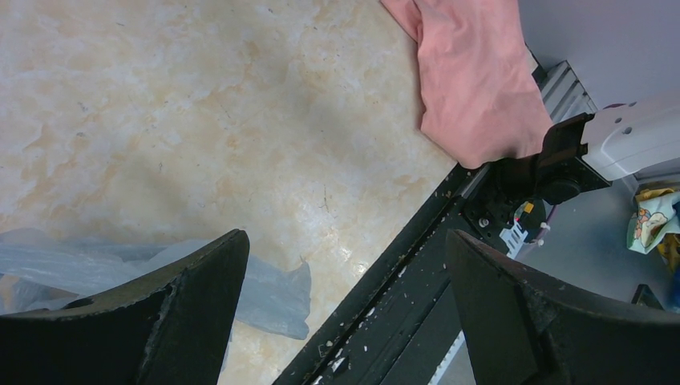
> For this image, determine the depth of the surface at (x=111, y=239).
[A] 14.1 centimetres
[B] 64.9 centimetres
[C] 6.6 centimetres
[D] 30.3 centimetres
D
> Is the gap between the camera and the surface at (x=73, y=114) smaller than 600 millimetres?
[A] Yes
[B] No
A
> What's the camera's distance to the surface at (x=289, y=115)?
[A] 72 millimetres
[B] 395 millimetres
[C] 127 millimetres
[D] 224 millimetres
B
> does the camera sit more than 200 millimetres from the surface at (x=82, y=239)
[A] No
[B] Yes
B
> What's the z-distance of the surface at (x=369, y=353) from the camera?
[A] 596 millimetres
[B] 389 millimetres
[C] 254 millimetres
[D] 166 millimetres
B
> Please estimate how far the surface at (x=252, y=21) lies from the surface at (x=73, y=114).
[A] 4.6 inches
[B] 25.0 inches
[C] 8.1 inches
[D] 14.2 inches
C
